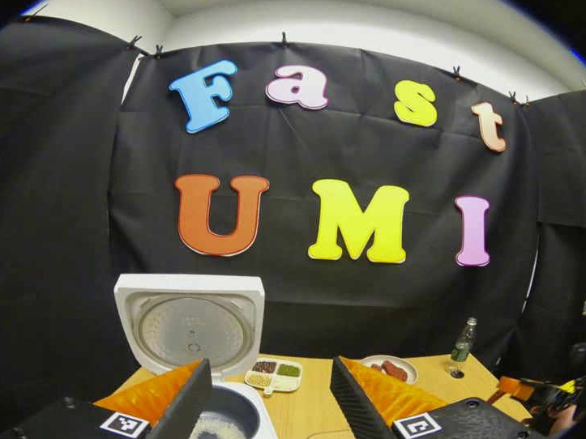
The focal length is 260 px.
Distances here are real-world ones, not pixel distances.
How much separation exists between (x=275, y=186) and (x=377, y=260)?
1.435 feet

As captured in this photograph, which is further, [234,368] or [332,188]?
[332,188]

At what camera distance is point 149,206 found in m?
0.80

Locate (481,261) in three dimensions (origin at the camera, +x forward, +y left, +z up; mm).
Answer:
(768, -705, -147)

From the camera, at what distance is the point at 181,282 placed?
335mm

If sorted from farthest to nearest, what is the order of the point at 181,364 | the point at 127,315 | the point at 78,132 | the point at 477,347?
the point at 477,347 → the point at 78,132 → the point at 181,364 → the point at 127,315

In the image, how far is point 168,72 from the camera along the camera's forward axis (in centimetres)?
81.6

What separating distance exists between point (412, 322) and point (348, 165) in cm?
67.9

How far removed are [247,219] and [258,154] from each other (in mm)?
252

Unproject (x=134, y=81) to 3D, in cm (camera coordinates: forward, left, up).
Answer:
(78.9, 64.1, 69.8)

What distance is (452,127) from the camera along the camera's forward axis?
2.694ft

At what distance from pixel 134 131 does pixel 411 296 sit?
1226 mm

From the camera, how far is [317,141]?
848 mm

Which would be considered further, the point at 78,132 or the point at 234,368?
the point at 78,132

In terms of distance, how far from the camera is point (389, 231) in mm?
828

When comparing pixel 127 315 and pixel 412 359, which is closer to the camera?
pixel 127 315

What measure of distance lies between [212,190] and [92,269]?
0.52m

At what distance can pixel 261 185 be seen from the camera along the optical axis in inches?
33.19

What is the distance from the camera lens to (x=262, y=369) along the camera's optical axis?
0.60 meters

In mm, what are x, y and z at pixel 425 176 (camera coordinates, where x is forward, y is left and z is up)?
(826, -467, 184)

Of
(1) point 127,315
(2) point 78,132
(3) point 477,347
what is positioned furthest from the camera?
(3) point 477,347

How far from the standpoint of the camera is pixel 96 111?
0.64 m

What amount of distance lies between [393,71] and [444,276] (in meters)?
0.92
